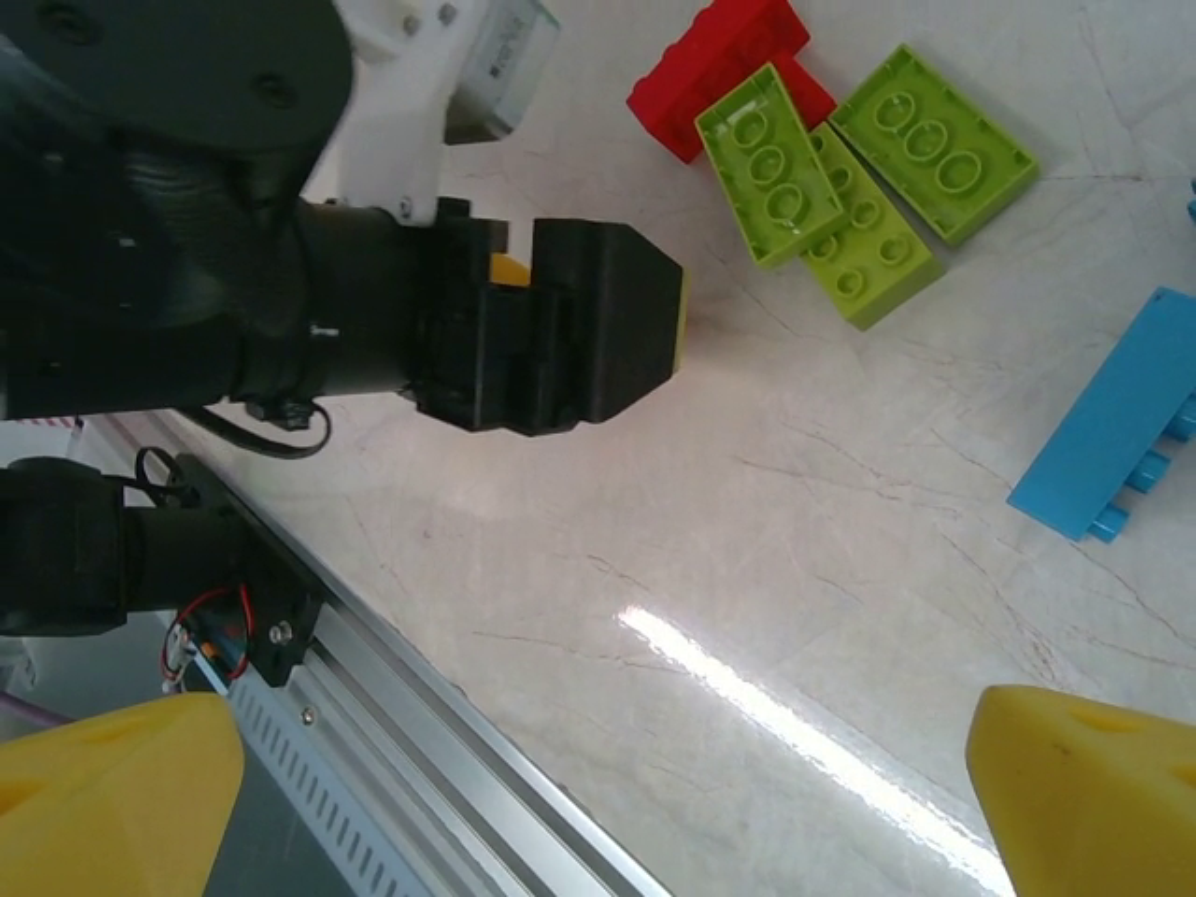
### Someone wants to drag the lime green brick at [782, 197] to the blue brick at [1140, 400]. Do they drag it right or left in the picture?
right

### Ignoring left and right, is the lime green brick at [782, 197] up or down from the blue brick at [1140, 400] in the picture?
up

### Would the lime green brick at [782, 197] be too wide to fit between fingers spread 4.7 cm apart? Answer yes or no.
no

